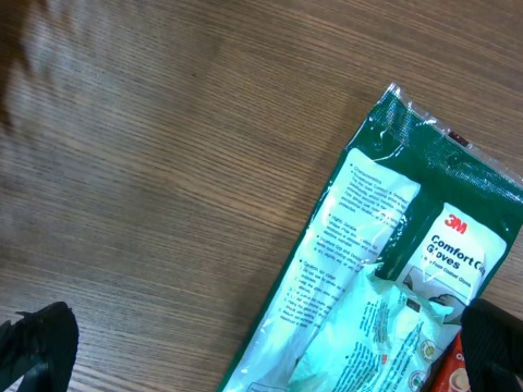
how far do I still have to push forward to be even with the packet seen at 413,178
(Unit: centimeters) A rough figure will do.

Estimated 14 cm.

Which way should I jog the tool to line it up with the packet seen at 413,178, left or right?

Hmm, right.

